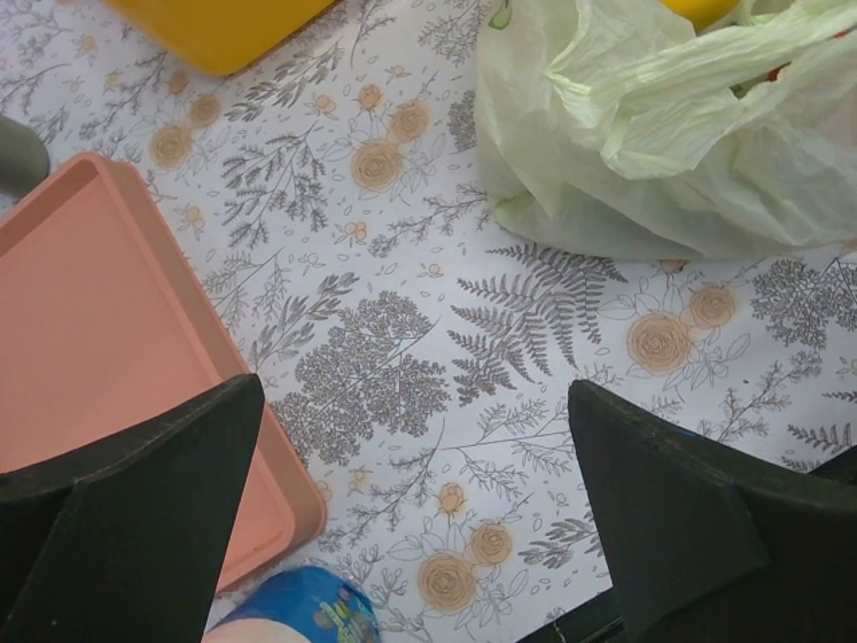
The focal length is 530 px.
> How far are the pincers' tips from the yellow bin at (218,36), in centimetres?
35.6
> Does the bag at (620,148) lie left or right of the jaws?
right
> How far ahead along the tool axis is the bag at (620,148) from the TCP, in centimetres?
9.2
